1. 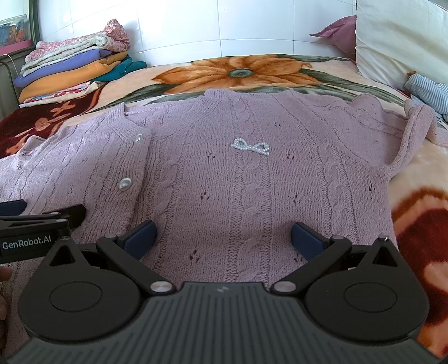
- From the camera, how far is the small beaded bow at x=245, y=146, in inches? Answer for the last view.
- The depth is 8.1 in.
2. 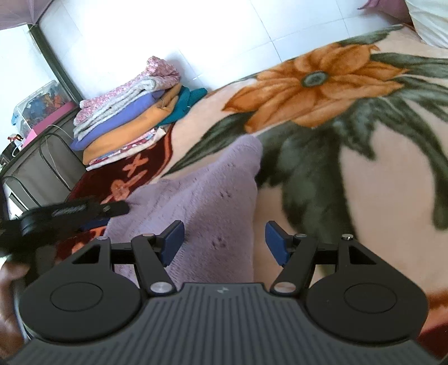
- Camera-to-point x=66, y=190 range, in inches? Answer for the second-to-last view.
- It's 6.8 in away.
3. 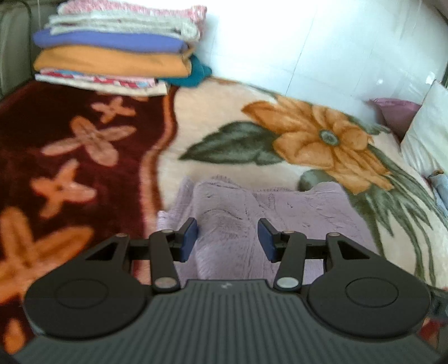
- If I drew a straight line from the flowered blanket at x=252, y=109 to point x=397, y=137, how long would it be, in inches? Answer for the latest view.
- Around 30.9 in.
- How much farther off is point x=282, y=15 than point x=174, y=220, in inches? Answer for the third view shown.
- About 14.1 in.
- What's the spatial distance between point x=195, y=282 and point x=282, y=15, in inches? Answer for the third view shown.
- Looks like 32.2 in.
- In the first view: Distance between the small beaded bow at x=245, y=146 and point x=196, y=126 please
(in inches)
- Best guess: 2.7 in.
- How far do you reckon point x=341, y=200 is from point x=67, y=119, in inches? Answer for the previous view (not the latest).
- I'd say 41.4 in.
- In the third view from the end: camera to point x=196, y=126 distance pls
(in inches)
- 9.3 in.
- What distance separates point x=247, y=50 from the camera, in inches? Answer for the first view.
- The camera is 31.5 in from point x=247, y=50.
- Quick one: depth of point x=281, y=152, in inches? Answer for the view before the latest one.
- It's roughly 11.6 in from the lens.
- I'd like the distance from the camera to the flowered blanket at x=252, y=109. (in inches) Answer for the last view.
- 21.6 in or so.
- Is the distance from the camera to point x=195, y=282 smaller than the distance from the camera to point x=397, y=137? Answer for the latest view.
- Yes
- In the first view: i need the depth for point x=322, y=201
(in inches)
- 6.1 in, roughly.
